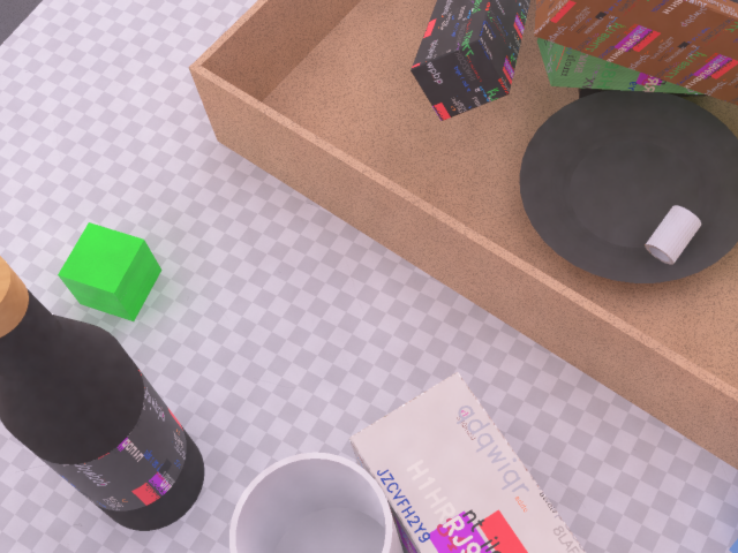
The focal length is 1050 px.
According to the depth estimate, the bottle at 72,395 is 0.439 metres from the camera.
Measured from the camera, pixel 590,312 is 0.527 metres away.
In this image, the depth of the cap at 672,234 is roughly 0.587 metres.
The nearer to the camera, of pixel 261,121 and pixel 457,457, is pixel 457,457.
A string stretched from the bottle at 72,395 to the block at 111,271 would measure 0.182 metres.
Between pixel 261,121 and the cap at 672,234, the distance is 0.247 metres.
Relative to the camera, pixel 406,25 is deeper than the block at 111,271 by 0.111 metres.
